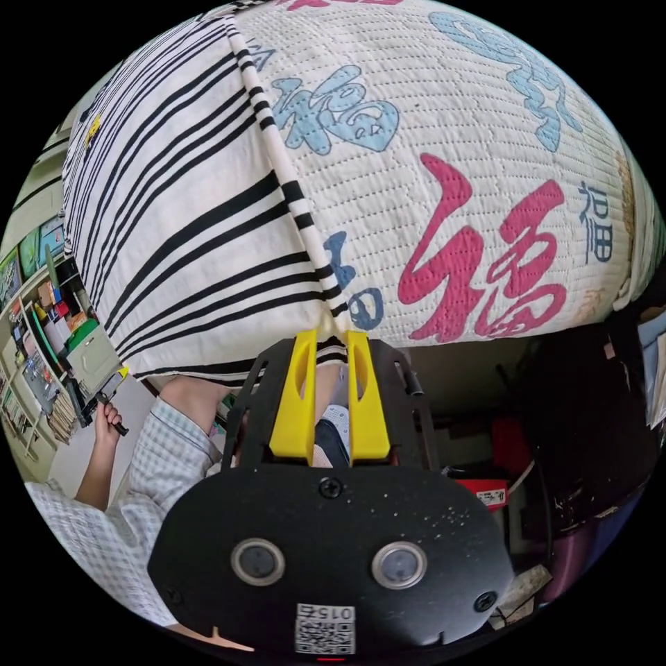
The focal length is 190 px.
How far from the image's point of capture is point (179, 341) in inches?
7.77

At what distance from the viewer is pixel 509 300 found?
127 millimetres

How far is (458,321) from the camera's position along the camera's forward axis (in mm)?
151

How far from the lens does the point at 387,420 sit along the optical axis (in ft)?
0.23

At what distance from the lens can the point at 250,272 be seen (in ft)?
0.47

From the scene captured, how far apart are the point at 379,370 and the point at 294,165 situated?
0.447ft

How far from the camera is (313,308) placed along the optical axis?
15.4cm

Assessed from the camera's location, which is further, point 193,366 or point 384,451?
point 193,366

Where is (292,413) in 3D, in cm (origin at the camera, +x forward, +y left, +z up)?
(7.1, 1.6, -2.9)

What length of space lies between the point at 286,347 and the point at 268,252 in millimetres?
79

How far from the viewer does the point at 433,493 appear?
41 millimetres

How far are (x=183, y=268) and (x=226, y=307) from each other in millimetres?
57

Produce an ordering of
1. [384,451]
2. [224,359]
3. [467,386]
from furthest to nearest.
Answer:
1. [467,386]
2. [224,359]
3. [384,451]

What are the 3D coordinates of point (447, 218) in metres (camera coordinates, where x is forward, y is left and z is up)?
(0.106, -0.077, 0.081)

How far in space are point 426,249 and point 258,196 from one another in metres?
0.12

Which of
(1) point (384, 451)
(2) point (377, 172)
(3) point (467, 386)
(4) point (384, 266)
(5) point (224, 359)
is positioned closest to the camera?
(1) point (384, 451)

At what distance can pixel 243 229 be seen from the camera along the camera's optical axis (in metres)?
0.12

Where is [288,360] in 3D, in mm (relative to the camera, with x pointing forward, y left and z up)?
(95, 23, -11)

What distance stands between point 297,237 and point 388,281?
0.07 m

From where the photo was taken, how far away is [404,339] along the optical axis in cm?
17.5

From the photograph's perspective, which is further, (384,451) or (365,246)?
(365,246)

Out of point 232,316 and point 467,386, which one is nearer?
point 232,316

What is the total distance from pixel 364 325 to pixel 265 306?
0.281 ft
